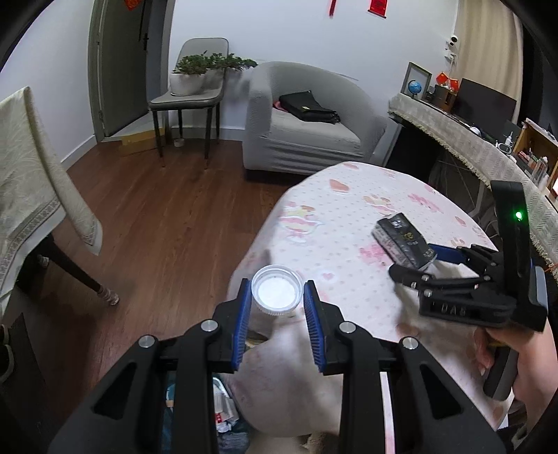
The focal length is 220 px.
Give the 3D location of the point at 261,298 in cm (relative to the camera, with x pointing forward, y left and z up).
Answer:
(12.5, 0.9, -4.0)

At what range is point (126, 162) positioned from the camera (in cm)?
119.6

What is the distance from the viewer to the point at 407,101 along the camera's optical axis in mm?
1107

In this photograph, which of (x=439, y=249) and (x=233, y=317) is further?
(x=439, y=249)

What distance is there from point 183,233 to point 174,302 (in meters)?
0.32

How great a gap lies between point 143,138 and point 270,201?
1135 mm

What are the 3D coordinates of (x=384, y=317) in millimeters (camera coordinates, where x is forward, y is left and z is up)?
(159, -94, -75)

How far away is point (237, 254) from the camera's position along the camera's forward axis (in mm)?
821

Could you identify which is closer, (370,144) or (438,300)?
(438,300)

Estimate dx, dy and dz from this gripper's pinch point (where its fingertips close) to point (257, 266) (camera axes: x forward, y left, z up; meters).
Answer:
(0.098, 0.021, -0.003)

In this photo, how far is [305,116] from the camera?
1.01m

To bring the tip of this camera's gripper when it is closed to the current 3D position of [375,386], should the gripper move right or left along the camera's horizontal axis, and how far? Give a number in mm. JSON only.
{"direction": "right", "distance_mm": 28}

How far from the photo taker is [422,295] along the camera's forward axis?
0.13m

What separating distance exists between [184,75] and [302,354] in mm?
1308

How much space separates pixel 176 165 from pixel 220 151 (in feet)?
1.09

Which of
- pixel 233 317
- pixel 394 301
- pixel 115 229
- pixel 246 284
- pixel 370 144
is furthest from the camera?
pixel 370 144

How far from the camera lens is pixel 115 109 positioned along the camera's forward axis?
145.1 centimetres

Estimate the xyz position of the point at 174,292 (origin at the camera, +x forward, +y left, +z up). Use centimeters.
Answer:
(66.4, 35.5, -21.2)

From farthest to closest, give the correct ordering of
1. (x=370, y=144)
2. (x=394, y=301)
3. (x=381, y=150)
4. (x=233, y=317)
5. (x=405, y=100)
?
(x=381, y=150) > (x=405, y=100) > (x=370, y=144) > (x=394, y=301) > (x=233, y=317)

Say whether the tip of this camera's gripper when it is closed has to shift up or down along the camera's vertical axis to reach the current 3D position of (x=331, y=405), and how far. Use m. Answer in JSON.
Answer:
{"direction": "down", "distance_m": 0.083}

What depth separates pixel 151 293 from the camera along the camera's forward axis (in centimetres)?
63.8

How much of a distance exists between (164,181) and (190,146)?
1.532 ft

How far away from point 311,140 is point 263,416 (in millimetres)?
1029

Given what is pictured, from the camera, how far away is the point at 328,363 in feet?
0.20

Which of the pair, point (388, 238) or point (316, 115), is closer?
point (388, 238)

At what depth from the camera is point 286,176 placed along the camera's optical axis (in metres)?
1.26

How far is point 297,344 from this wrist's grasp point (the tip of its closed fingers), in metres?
0.05
